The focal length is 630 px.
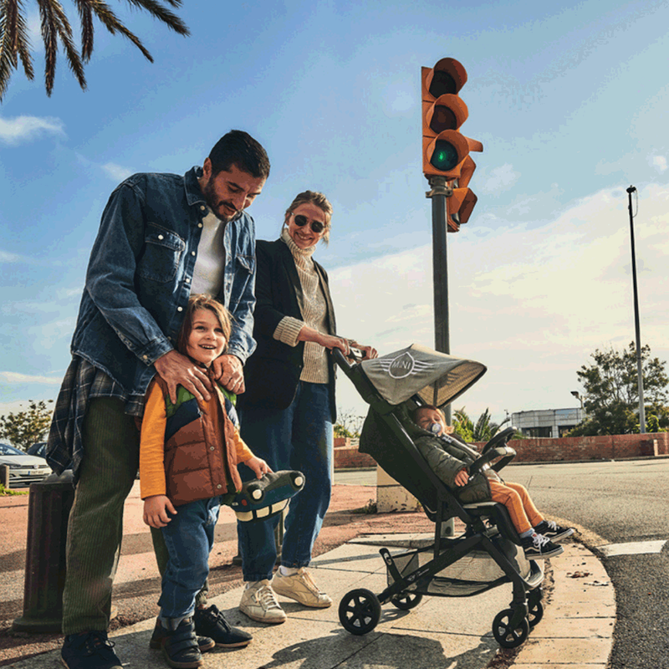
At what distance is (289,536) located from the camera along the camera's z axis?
345 centimetres

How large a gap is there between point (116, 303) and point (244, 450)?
0.80 m

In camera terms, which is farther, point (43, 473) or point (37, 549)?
point (43, 473)

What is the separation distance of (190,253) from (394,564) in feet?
5.90

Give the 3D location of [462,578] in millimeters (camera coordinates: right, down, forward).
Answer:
(610, 1159, 3000)

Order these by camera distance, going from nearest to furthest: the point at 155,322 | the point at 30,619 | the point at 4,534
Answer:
the point at 155,322 < the point at 30,619 < the point at 4,534

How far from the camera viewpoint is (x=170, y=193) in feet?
8.84

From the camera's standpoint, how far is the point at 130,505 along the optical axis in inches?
396

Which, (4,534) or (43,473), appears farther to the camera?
(43,473)

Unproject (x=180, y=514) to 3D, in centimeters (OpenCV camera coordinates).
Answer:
(-58, 67, 235)

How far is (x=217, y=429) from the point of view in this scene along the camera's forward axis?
2.45 meters

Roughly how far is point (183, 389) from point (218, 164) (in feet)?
3.12

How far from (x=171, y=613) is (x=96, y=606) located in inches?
10.6

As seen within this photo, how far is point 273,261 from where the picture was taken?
3.57 meters

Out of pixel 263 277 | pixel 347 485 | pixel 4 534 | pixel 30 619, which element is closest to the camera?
pixel 30 619

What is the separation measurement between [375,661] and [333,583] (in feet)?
4.69

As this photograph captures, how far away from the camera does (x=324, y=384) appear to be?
358 centimetres

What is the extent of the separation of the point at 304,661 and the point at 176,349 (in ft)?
4.46

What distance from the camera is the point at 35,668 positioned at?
2426 millimetres

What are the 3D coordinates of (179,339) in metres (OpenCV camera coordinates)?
(-0.64, 0.02, 2.60)

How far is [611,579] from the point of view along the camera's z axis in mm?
3994

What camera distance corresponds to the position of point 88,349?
2.43m

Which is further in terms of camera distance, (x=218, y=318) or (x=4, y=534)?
(x=4, y=534)
